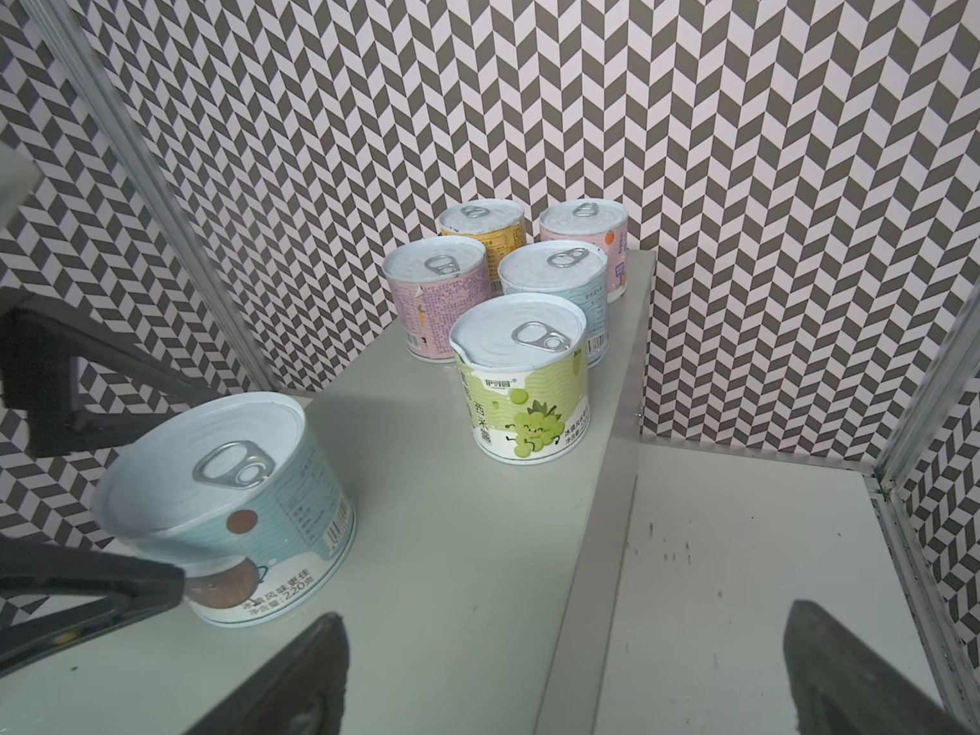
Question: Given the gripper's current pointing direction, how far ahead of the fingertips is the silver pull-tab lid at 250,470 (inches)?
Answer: Close to 3.3 inches.

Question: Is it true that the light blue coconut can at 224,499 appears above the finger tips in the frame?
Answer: Yes.

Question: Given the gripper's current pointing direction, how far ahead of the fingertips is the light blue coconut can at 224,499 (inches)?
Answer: Close to 2.7 inches.

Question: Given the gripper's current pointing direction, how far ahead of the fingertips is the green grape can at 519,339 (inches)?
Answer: Close to 5.7 inches.

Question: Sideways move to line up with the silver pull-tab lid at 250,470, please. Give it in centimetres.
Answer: About 11.8 centimetres to the left, I think.

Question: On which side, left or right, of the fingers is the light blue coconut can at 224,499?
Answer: Left, I think.

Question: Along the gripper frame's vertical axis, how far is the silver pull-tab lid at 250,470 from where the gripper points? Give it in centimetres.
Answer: In the tool frame, the vertical correction needed to align with the silver pull-tab lid at 250,470 is 2.1 centimetres down.

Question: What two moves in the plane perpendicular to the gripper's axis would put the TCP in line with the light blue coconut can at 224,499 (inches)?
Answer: You'd move 4.7 inches to the left and 0.9 inches down.

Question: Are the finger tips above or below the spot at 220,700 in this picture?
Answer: The finger tips appear above the spot at 220,700 in the picture.

